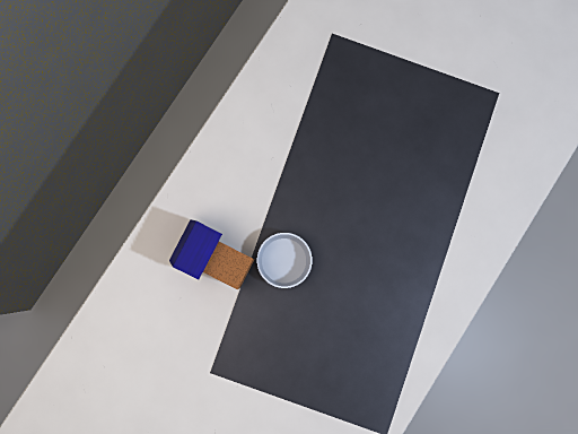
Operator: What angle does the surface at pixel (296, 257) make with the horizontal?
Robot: 0°.
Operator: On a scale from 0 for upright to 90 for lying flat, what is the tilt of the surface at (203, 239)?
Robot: 77°.
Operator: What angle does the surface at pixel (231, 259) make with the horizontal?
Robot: 0°.
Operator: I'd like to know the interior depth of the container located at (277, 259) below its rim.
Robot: 0.03 meters.
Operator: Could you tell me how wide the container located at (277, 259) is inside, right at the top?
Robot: 0.08 meters.
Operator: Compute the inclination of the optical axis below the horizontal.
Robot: 85°.
